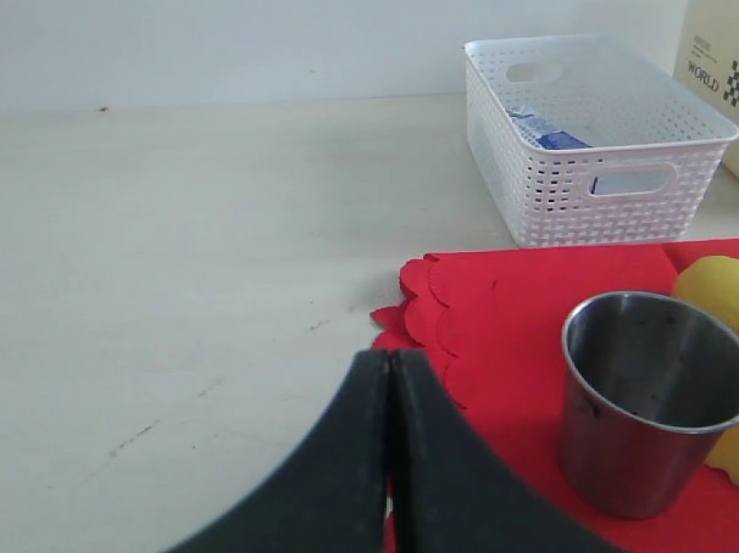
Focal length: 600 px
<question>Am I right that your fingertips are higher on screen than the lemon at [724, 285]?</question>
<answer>No.</answer>
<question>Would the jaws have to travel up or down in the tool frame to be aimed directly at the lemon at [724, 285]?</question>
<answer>Go down.</answer>
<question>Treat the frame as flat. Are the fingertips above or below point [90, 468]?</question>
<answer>In the frame, the fingertips are above point [90, 468].</answer>
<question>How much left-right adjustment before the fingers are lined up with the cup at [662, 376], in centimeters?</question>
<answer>Close to 13 cm to the right.</answer>
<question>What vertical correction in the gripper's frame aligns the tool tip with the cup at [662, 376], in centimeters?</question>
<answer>Shift 9 cm down.</answer>
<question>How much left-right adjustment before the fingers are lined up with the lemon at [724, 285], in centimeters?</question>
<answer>Close to 18 cm to the right.</answer>
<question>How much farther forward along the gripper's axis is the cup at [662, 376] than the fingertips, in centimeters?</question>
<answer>It's 15 cm.</answer>
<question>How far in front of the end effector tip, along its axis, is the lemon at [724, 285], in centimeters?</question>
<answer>Looks like 20 cm.</answer>
